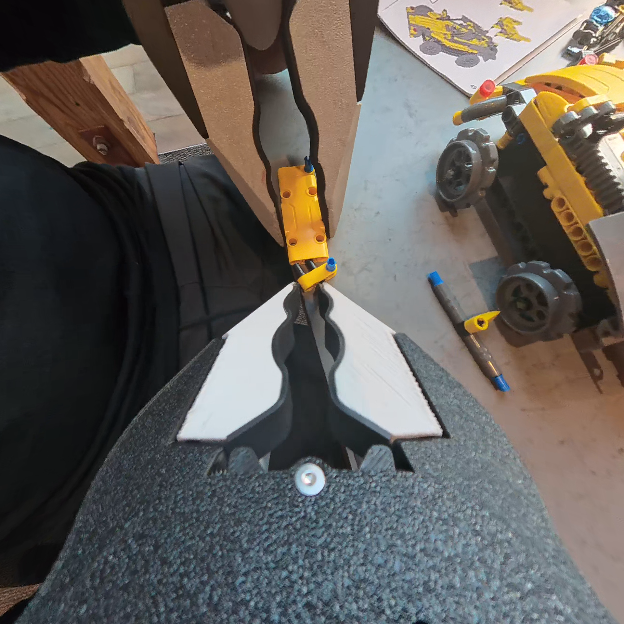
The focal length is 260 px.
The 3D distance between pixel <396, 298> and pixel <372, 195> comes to 0.070 meters.
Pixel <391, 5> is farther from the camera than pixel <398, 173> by 0.026 meters.
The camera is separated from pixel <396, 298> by 0.153 meters.
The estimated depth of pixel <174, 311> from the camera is 0.226 meters.
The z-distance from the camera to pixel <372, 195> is 0.169 meters.
